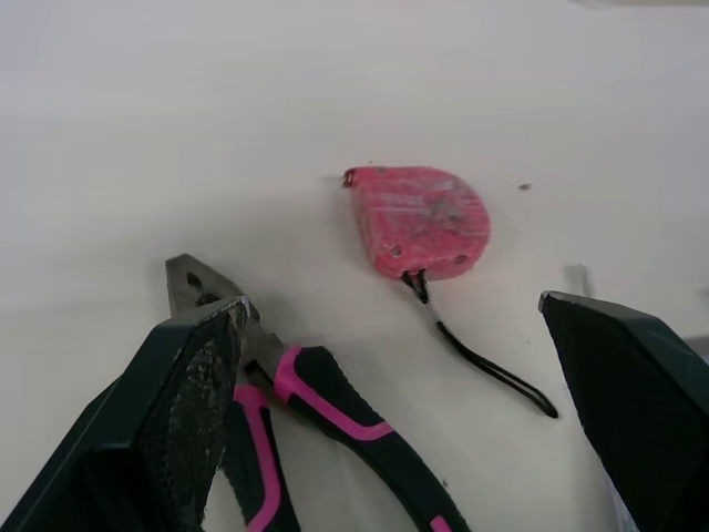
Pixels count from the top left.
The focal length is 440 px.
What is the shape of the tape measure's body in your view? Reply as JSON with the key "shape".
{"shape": "D-shaped, with rounded corners"}
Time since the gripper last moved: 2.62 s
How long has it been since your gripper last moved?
It has been 2.62 s since my gripper last moved.
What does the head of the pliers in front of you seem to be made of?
Grey metal
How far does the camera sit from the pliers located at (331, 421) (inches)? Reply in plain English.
The scene depth at the pliers located at (331, 421) is 5.3 inches.
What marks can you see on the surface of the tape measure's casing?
Pale scuffs and dark smudges
